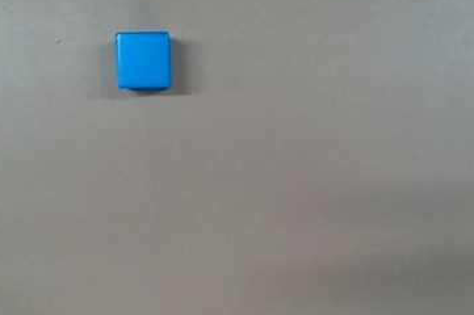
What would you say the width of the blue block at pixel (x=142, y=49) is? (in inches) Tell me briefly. The breadth of the blue block at pixel (x=142, y=49) is about 1.9 inches.
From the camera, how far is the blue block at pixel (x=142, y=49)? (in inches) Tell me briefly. The camera is separated from the blue block at pixel (x=142, y=49) by 18.2 inches.
